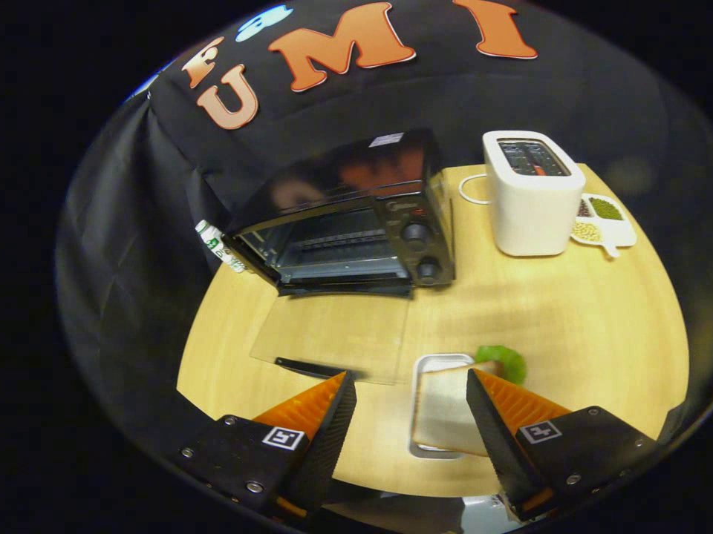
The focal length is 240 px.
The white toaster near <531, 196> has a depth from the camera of 216 mm.
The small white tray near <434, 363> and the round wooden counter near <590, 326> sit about 230 mm from each other.
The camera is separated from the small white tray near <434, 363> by 275 mm.
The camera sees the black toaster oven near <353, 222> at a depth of 460 mm.
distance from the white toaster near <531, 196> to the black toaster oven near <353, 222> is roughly 318 mm
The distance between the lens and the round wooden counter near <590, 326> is 201 mm.
